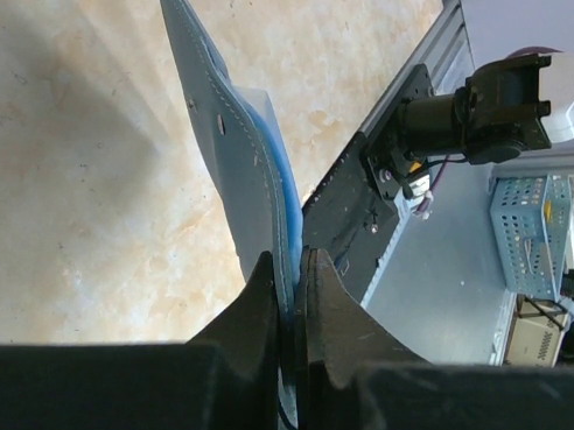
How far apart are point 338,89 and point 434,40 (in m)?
0.268

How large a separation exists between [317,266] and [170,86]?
0.631 feet

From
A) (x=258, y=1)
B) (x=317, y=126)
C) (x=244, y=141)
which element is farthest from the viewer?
(x=317, y=126)

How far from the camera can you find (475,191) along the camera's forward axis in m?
0.770

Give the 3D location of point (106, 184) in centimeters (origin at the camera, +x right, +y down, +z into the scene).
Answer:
(-9.0, -1.5, 25.3)

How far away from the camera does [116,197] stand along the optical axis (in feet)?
0.844

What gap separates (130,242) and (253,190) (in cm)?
14.6

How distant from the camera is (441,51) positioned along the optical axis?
0.655 meters

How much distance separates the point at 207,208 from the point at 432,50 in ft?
1.459

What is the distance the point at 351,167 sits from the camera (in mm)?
455

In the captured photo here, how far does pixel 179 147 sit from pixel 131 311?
95mm

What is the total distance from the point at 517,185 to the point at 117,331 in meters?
0.761

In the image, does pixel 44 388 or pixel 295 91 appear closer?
pixel 44 388

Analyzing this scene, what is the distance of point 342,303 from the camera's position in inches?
4.10

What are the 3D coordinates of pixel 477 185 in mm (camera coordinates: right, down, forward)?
(298, -46, 779)

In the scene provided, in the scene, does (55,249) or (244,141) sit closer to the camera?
(244,141)

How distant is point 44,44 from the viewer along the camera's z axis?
0.741 ft

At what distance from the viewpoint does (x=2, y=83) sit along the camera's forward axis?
8.33 inches

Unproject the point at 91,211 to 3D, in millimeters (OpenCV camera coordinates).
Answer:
(-95, -2, 247)

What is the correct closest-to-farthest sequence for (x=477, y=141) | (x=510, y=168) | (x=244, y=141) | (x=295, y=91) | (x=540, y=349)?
(x=244, y=141), (x=295, y=91), (x=477, y=141), (x=510, y=168), (x=540, y=349)

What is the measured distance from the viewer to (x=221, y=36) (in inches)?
12.55

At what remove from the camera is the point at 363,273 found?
1.518 ft

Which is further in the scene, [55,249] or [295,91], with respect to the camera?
[295,91]
